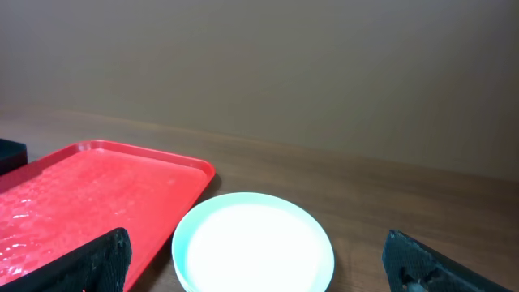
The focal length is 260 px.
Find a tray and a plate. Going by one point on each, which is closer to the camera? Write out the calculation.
Tray: at (103, 186), depth: about 41.8 cm
Plate: at (251, 246), depth: about 32.7 cm
Comparison: 32.7 < 41.8
Closer to the camera: plate
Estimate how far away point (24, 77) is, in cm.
70.9
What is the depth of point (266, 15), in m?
0.521
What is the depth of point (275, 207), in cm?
38.2
